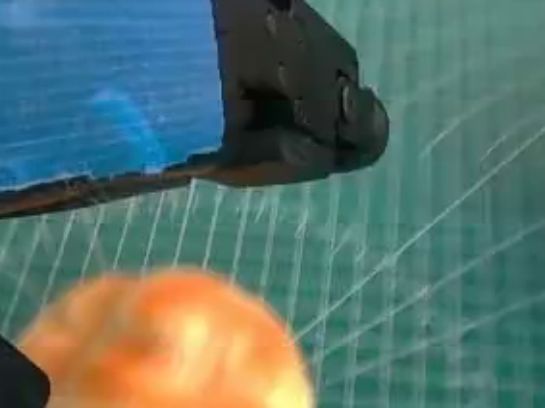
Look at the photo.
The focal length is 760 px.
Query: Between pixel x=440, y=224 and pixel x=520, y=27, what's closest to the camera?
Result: pixel x=440, y=224
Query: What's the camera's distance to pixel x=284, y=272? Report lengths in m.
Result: 0.228 metres
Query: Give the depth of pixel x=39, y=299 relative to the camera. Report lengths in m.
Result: 0.225 metres
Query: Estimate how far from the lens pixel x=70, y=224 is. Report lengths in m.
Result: 0.242 metres
